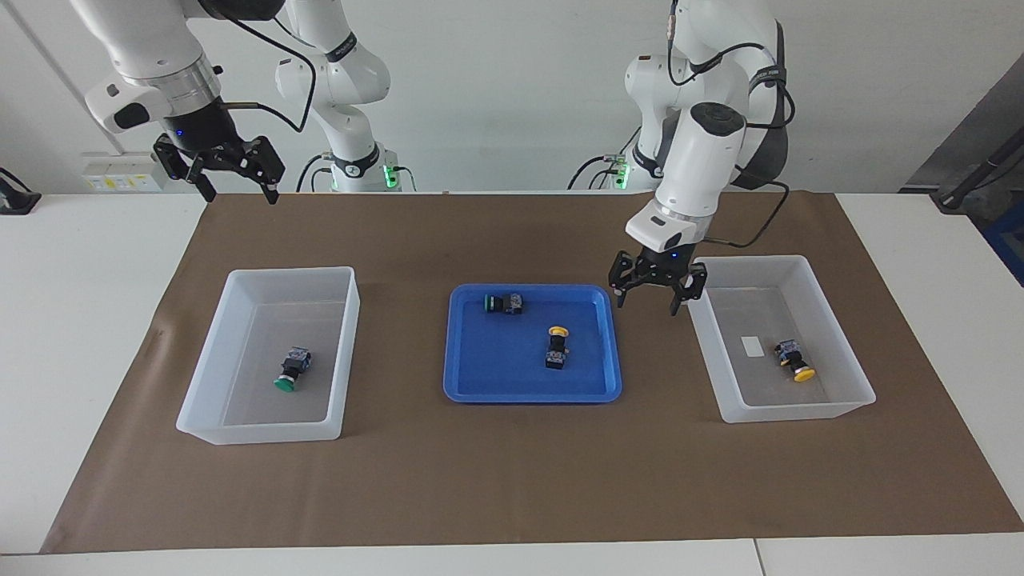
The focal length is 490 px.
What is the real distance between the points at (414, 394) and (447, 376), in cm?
7.2
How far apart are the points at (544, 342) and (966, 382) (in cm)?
83.6
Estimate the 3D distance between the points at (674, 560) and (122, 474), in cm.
92.1
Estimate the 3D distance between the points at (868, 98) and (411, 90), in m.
1.66
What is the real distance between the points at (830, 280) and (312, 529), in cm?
115.5
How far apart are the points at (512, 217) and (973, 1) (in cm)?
163.7
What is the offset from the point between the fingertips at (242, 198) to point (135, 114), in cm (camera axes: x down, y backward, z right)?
-5.7, 18.7, -1.2
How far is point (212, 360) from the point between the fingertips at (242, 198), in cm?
33.5
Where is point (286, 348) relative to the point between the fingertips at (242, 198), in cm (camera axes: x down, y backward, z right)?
24.8, -25.2, -5.2
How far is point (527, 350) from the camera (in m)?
0.98
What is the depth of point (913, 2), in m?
1.53
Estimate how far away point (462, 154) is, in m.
1.94
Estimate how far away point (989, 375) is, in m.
0.98
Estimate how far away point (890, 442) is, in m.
0.90
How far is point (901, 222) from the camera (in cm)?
122.2
